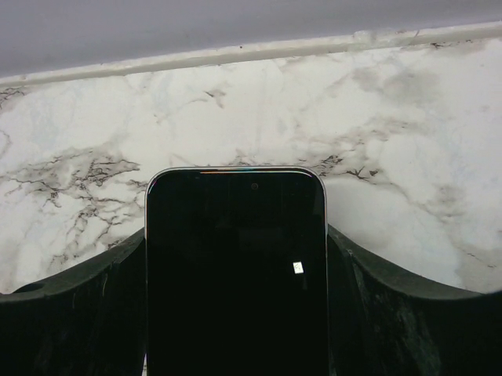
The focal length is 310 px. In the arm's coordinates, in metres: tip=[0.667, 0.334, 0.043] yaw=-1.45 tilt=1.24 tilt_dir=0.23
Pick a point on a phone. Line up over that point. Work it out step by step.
Phone: pixel (236, 235)
Where the gripper would land: (240, 230)
Error right in the image ≈ 0.008 m
Error up in the image ≈ -0.009 m
Image right, in the arm's axes = (cos(yaw), sin(yaw)) = (cos(-1.45), sin(-1.45)) = (0.121, -0.993)
Image up, in the arm's axes = (-sin(yaw), cos(yaw)) = (0.993, 0.121)
Move = error right × image right + error up × image up = 0.008 × (0.121, -0.993) + (-0.009) × (0.993, 0.121) = (-0.008, -0.009) m
Target = tip + move = (0.667, 0.334) + (-0.008, -0.009) = (0.659, 0.325) m
Distance to move = √((-0.008)² + (-0.009)²) = 0.012 m
Already lined up (within 0.02 m)? 0.012 < 0.02, so yes
